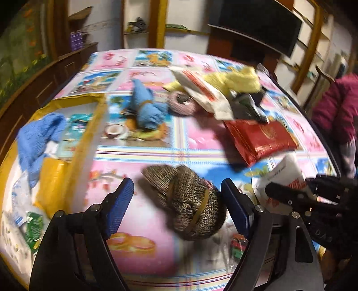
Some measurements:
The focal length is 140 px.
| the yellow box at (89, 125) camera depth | 13 centimeters |
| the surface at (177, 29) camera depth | 104 centimeters |
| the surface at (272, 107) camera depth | 30 centimeters |
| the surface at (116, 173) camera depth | 15 centimeters |
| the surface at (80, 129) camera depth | 15 centimeters |
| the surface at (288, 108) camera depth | 32 centimeters |
